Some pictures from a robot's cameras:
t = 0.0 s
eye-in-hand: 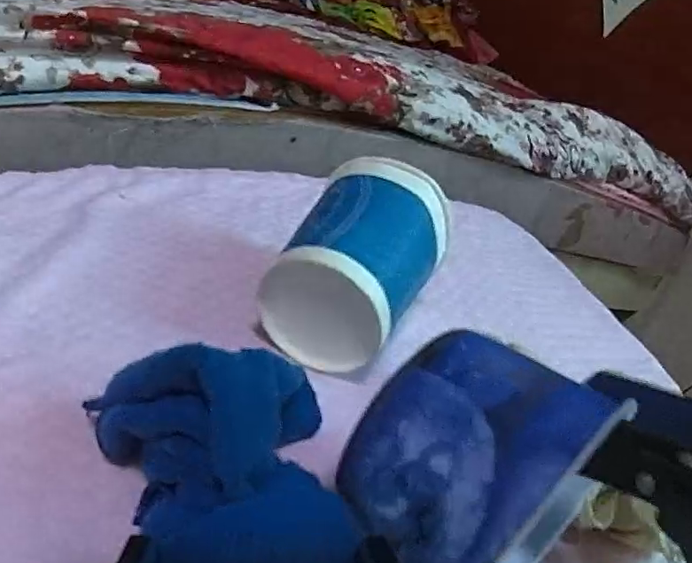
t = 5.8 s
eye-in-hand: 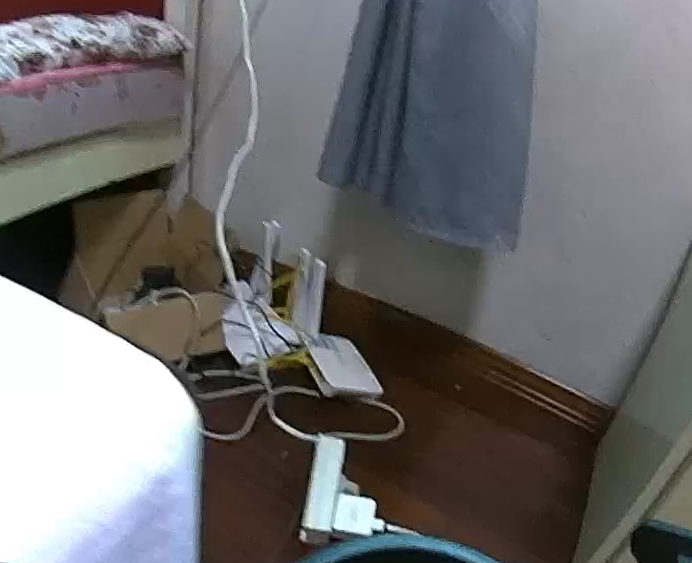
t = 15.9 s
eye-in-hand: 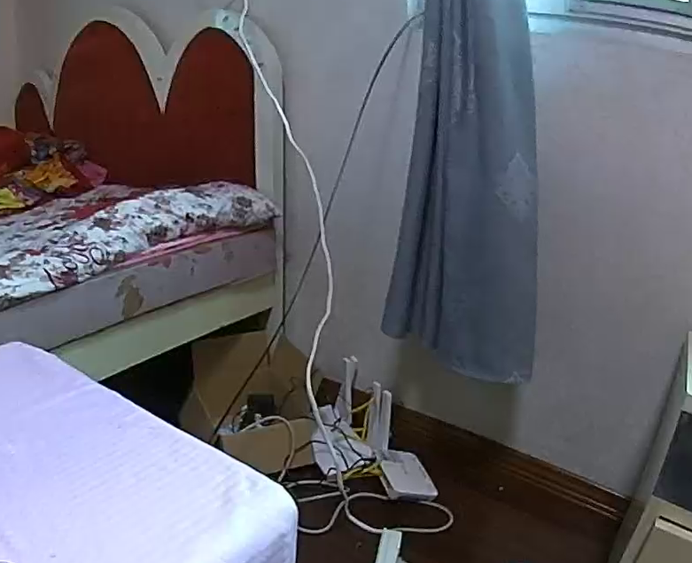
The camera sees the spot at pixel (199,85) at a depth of 51.5 inches.
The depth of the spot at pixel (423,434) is 47.8 inches.
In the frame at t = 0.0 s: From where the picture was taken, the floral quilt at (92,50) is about 13.8 inches away.
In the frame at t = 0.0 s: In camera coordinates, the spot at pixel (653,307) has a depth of 41.2 inches.
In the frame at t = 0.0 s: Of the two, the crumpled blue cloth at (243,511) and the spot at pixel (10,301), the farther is the spot at pixel (10,301).
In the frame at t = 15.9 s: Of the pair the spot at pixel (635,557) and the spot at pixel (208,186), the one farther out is the spot at pixel (208,186).
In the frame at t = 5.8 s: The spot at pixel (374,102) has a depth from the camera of 29.2 inches.
